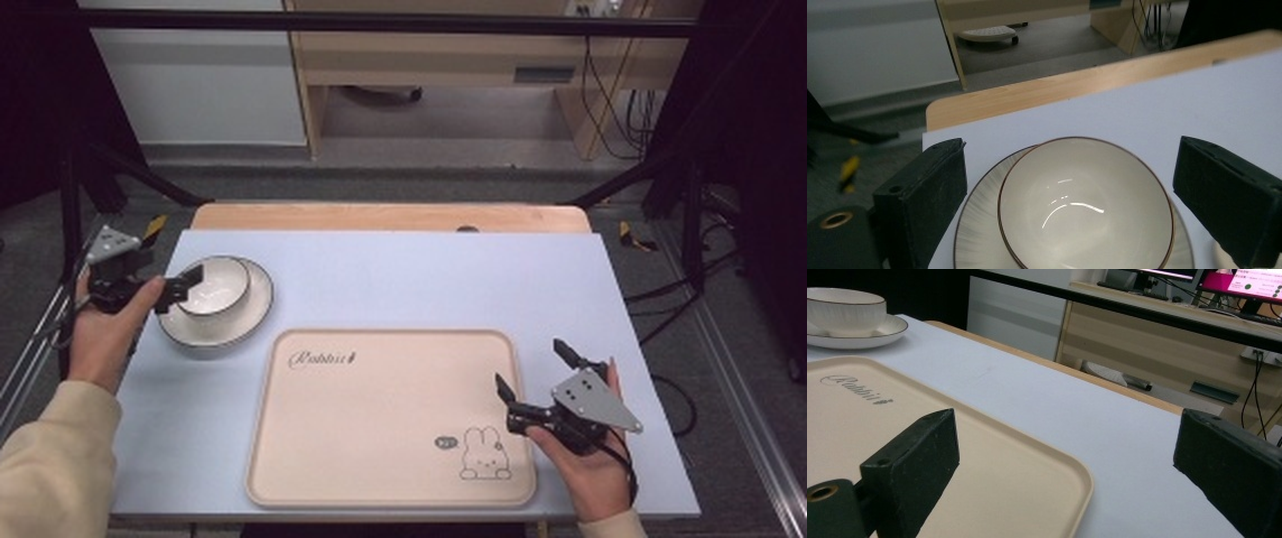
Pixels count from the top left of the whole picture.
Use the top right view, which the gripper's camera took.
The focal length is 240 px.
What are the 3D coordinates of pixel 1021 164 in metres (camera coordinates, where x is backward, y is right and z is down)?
(-0.224, -0.021, 0.027)

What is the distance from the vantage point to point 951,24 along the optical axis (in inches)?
46.04

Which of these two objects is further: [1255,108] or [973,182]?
[1255,108]

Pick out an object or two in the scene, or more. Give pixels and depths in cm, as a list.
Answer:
- bowl [1085, 203]: 23.3 cm
- saucer [976, 222]: 20.6 cm

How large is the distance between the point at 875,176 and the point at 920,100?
1.623 feet

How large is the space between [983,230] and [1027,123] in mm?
151

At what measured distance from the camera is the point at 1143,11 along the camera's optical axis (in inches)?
58.06

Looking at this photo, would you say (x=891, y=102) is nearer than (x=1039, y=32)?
Yes

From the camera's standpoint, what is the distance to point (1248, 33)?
1.07 m

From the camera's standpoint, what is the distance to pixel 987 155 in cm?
28.3

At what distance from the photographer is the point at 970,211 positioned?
0.670 ft

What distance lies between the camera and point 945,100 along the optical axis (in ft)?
1.27

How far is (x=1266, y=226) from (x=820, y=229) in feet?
0.35

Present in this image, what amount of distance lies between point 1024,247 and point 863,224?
16.6 centimetres

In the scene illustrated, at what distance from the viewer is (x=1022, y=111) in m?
0.34

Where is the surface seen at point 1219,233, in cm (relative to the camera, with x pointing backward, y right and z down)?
(-7.6, 5.5, 3.1)

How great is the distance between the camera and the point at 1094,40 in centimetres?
184.3

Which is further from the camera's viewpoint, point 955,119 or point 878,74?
point 878,74
